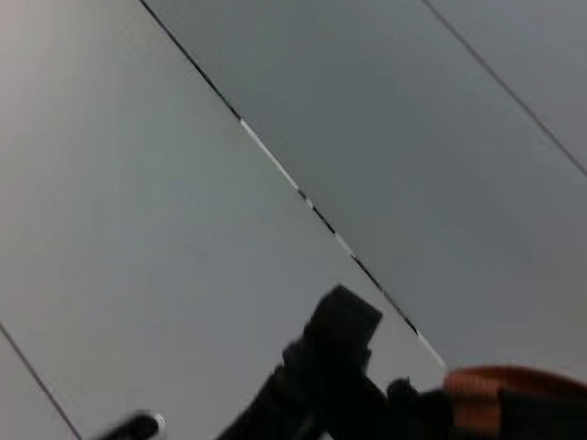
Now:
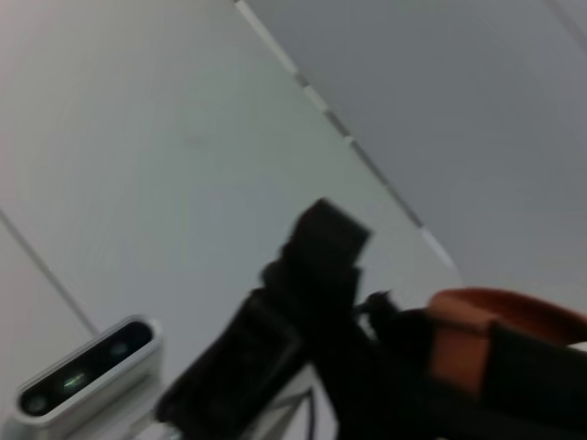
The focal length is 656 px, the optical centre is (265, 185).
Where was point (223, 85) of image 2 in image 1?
[227, 198]
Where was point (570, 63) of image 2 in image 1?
[558, 173]
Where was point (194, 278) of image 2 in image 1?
[196, 393]
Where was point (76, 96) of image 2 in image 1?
[85, 210]
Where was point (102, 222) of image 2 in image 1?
[106, 335]
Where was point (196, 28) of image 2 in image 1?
[201, 146]
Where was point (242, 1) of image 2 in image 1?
[246, 121]
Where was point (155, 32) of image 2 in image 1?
[163, 149]
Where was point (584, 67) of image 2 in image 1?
[571, 177]
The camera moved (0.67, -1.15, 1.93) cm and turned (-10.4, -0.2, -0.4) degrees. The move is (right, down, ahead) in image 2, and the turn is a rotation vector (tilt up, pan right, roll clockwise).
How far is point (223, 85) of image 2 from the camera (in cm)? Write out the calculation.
Match in image 1: (227, 198)
Lens distortion: small
With the camera's turn undone = (227, 198) rotated by (10.4, 0.2, 0.4) degrees = (229, 78)
Parallax in y = 78 - 85 = -7 px, too small to triangulate
Estimated depth ≈ 82.6 cm
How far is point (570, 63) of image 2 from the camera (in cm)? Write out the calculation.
Match in image 1: (558, 173)
Lens distortion: small
With the camera's turn undone = (558, 173) rotated by (10.4, 0.2, 0.4) degrees = (567, 54)
Parallax in y = 54 - 63 = -9 px, too small to triangulate
Estimated depth ≈ 54.0 cm
